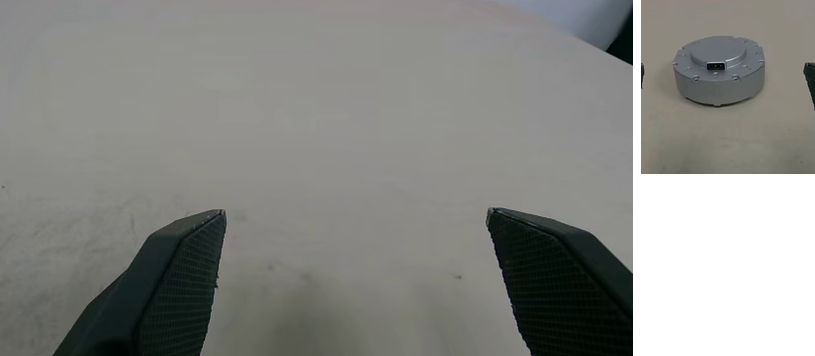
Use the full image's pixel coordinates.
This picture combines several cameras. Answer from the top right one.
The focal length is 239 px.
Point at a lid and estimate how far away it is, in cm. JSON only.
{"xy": [716, 52], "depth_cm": 22.0}
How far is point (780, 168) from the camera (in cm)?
14.9
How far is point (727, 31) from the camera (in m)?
0.344
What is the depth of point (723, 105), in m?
0.212
